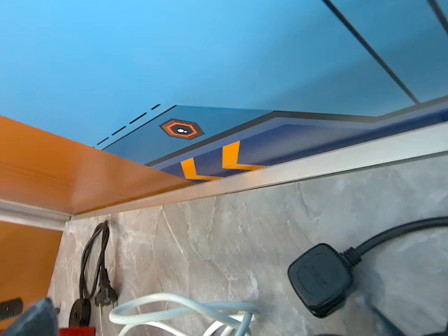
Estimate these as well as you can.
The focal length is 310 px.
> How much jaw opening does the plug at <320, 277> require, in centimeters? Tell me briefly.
Edge to edge, the plug at <320, 277> spans 4.7cm.
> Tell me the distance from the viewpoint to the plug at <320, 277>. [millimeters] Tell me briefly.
The distance between the lens and the plug at <320, 277> is 244mm.
